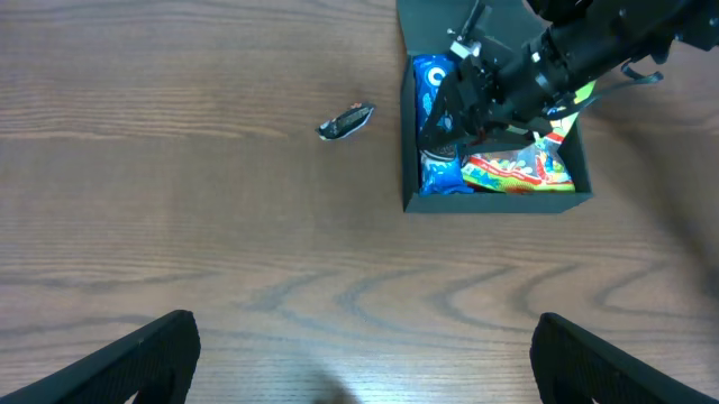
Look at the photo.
> Sideways, where's the Oreo packet located at [443, 181] compared to the fingertips?
a. left: 0.09 metres
b. right: 0.09 metres
b
> how far do the fingers have to go forward to get to the small black snack packet located at [338, 128]
a. 1.49 metres
b. 0.40 metres
c. 0.77 metres
d. 2.89 metres
b
> Looking at the image, is the small black snack packet located at [338, 128] situated on the gripper's left or right?
a. left
b. right
a
> Is the Oreo packet located at [443, 181] beyond where the jaws end up after a 0.1 metres advance along their pointing direction?
a. Yes
b. No
a
